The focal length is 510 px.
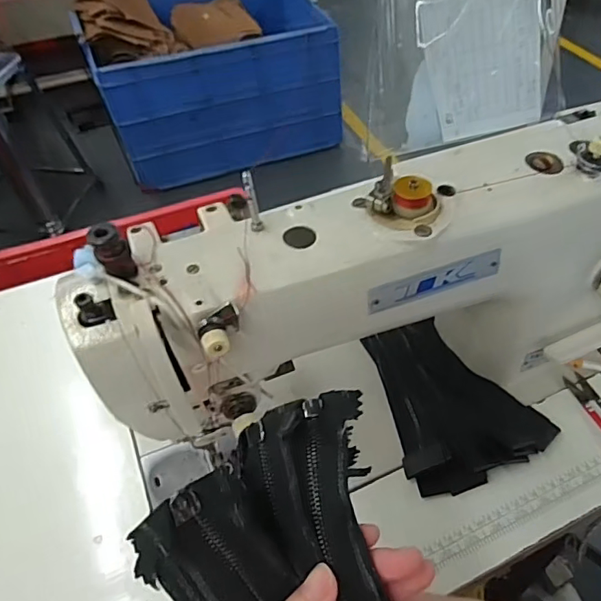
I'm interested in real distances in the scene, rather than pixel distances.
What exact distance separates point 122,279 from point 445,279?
0.207m

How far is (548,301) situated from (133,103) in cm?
187.4

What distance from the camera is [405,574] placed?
0.191 metres

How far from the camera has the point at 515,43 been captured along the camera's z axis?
66.5cm

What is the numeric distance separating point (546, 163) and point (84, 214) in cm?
211.8

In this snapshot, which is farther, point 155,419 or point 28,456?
point 28,456

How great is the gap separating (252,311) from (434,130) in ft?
1.542

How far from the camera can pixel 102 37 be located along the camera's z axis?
206.6 cm

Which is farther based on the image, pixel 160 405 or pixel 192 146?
pixel 192 146

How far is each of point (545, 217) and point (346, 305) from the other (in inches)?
6.76

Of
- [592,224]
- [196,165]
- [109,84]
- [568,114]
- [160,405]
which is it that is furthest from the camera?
[196,165]

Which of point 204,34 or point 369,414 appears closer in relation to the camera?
point 369,414

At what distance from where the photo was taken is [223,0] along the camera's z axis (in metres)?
2.330

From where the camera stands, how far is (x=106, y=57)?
207.4cm

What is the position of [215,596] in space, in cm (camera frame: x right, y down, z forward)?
(-3.2, 11.3, 18.9)

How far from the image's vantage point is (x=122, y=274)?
1.082ft

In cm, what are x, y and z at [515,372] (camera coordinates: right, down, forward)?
(21.6, 7.2, 48.5)

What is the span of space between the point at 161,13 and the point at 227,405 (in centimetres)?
241.5

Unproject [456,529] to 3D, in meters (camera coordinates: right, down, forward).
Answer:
(0.132, 0.195, 0.402)

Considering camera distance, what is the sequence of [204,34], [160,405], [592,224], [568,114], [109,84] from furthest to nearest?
[204,34]
[109,84]
[568,114]
[592,224]
[160,405]

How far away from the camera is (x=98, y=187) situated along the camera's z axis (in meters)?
2.290

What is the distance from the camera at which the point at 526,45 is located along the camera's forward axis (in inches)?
26.11

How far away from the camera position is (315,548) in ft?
0.649
